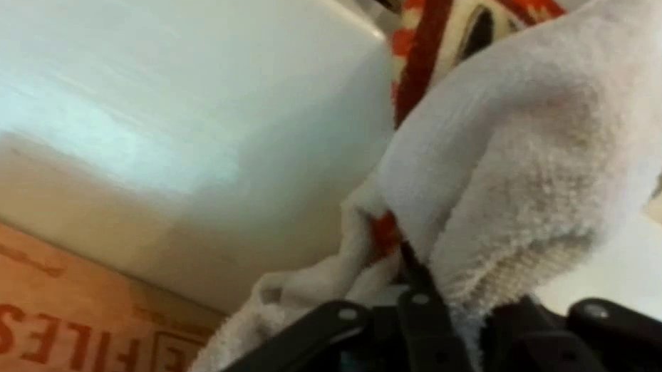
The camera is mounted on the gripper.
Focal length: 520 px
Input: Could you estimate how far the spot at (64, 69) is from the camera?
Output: 13.8 cm
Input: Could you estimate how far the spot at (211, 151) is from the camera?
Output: 15.0 cm
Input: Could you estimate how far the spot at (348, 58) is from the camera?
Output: 13.8 cm
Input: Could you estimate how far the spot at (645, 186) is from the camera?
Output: 11.8 cm
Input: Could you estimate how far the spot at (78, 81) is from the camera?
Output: 13.9 cm
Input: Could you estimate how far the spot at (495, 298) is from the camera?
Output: 12.3 cm
